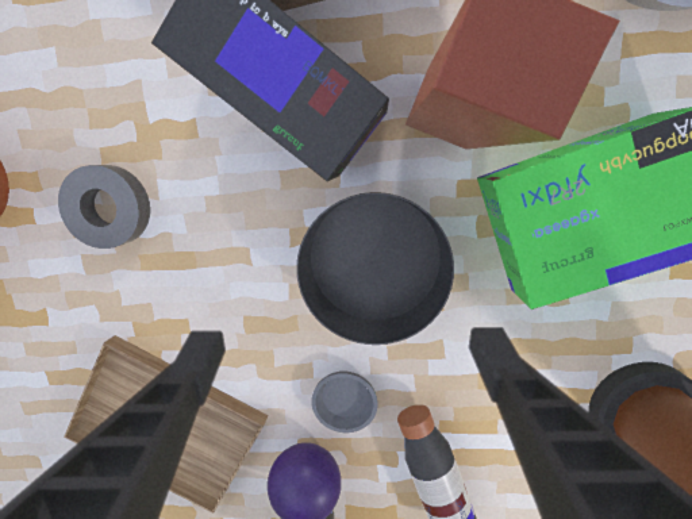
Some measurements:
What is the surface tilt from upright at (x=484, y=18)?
~90°
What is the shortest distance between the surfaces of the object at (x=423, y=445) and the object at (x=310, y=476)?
~6 centimeters
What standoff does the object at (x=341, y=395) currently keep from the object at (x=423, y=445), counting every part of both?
~2 centimeters
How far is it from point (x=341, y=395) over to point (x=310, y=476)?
~7 centimeters
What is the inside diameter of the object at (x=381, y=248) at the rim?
~11 centimeters
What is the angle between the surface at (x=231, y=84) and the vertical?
~90°
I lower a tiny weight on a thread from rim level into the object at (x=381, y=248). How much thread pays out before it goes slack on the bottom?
~4 centimeters
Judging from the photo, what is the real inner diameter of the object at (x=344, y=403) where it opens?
~5 centimeters
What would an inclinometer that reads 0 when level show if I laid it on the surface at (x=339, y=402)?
~0°
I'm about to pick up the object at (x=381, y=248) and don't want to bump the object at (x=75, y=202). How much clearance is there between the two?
~14 centimeters
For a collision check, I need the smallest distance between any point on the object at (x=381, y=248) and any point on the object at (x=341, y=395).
~5 centimeters
